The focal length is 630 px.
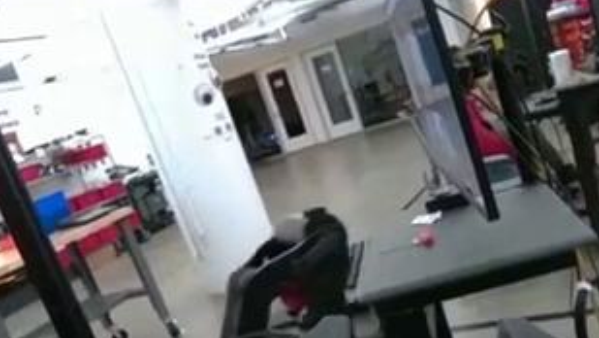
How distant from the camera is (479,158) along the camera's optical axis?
3.052 ft

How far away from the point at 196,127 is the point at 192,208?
592 mm

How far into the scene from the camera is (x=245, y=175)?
4819 mm

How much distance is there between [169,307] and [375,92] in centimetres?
240.5

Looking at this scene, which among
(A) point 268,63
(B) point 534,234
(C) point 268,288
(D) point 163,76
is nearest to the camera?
(C) point 268,288

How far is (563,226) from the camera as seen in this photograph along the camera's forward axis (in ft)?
3.811

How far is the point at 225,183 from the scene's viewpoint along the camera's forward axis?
477.0 centimetres

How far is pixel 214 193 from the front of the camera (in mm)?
4743

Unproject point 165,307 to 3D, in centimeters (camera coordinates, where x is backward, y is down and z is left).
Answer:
(-431.5, 94.9, 90.1)

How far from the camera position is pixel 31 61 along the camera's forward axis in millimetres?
4860

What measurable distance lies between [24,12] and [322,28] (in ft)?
7.232

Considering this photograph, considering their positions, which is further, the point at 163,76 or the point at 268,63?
the point at 268,63

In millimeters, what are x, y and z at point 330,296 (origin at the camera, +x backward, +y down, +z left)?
(-674, 138, -34)

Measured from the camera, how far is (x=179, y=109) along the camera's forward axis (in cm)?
468.7

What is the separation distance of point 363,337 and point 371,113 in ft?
13.964

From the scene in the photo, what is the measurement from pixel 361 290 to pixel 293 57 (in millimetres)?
4254

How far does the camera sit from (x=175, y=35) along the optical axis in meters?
4.678

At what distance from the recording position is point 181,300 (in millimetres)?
4794

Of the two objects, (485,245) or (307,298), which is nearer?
(307,298)

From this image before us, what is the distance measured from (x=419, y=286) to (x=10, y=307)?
346.3cm

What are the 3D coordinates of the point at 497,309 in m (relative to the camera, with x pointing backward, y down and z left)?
(-3.040, 0.708, -1.000)

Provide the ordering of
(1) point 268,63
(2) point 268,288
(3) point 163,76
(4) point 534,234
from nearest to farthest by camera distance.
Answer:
(2) point 268,288 → (4) point 534,234 → (3) point 163,76 → (1) point 268,63
